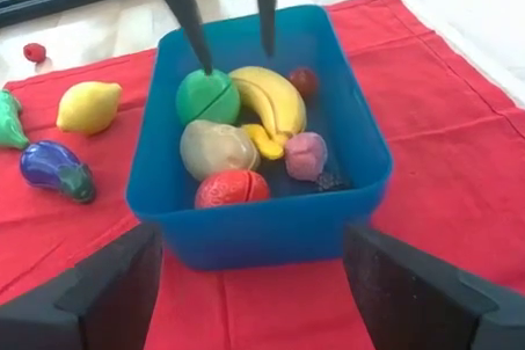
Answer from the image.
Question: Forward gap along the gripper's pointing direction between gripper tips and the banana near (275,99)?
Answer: 17.7cm.

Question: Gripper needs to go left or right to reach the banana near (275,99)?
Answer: Right.

